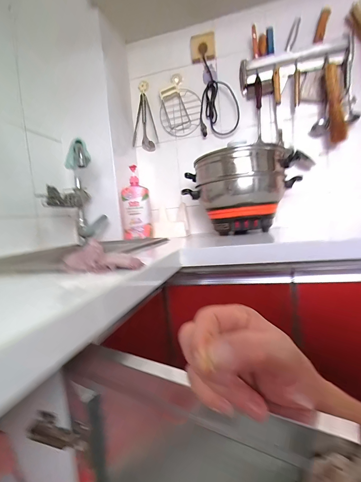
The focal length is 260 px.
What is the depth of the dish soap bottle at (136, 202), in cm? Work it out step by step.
Edges: (131, 165), (139, 239)
Actual span ≈ 28.8 cm
Span in pixels = √((139 - 131)² + (239 - 165)²) = 74 px
Distance = focal length × actual span / span in pixels = 260 × 28.8 / 74 = 101.2 cm
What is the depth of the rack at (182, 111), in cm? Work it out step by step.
Edges: (175, 85), (175, 137)
Actual span ≈ 22.1 cm
Span in pixels = 137 - 85 = 52 px
Distance = focal length × actual span / span in pixels = 260 × 22.1 / 52 = 110.5 cm
